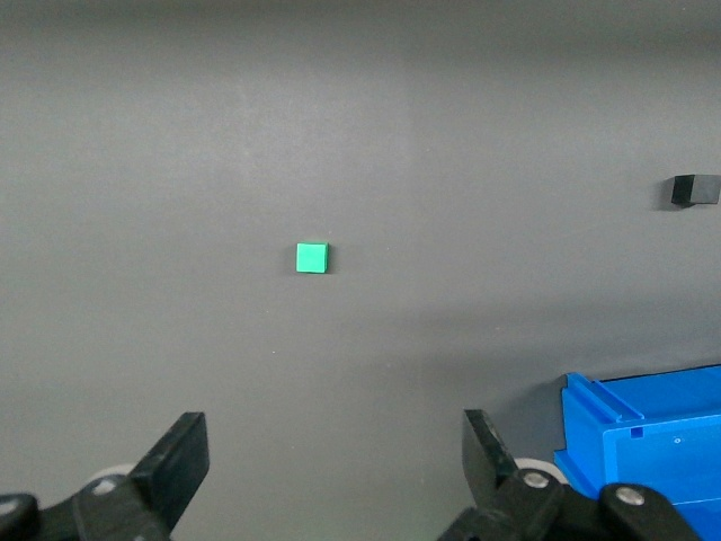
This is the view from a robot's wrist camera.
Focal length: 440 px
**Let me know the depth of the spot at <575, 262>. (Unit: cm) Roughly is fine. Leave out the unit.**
58

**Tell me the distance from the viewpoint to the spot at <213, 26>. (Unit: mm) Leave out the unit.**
533

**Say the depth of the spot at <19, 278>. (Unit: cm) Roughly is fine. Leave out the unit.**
59

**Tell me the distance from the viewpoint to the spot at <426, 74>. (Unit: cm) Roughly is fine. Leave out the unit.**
54

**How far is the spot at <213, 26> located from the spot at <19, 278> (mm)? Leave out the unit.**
424

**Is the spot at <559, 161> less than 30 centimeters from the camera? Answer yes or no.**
no

